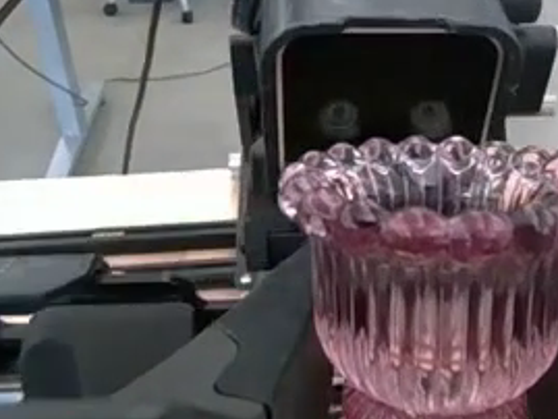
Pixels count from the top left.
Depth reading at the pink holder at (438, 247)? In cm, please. 7.2
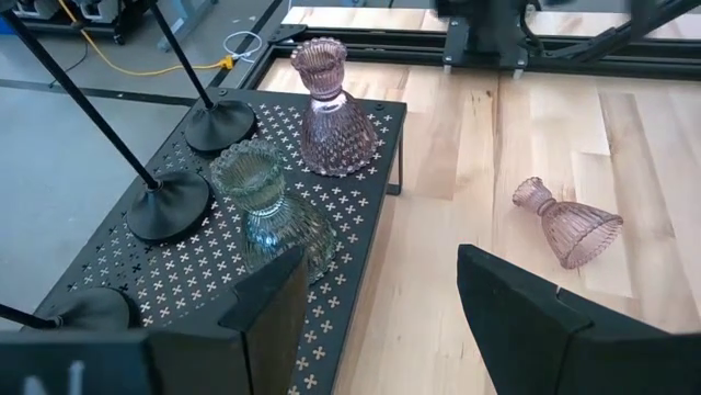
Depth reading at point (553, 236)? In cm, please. 34.2
